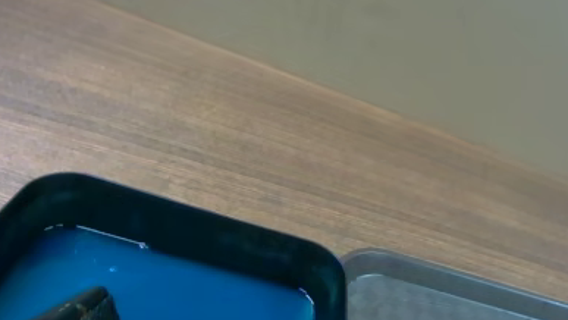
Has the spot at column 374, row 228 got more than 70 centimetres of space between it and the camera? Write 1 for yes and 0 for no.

0

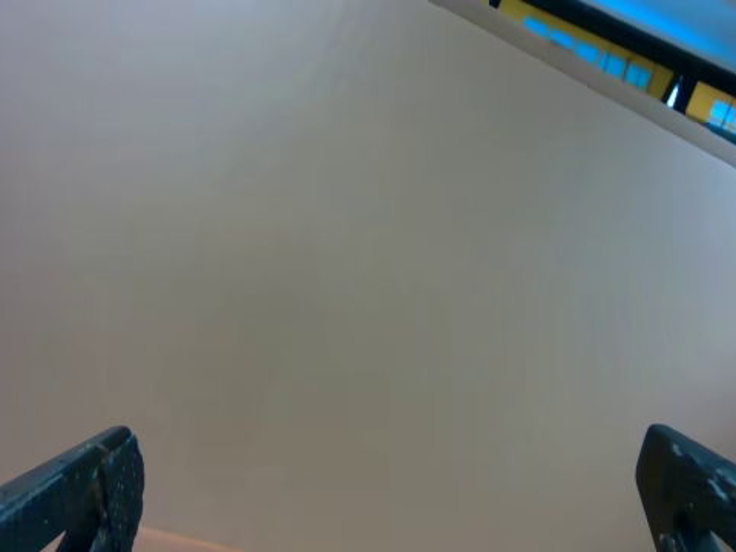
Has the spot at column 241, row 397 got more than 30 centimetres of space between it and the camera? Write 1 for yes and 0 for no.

1

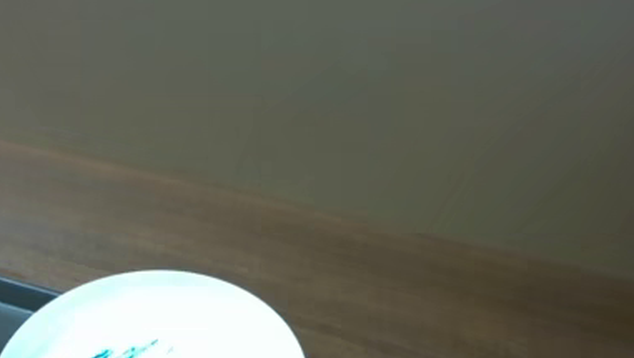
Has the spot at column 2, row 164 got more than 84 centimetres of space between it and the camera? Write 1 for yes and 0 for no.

0

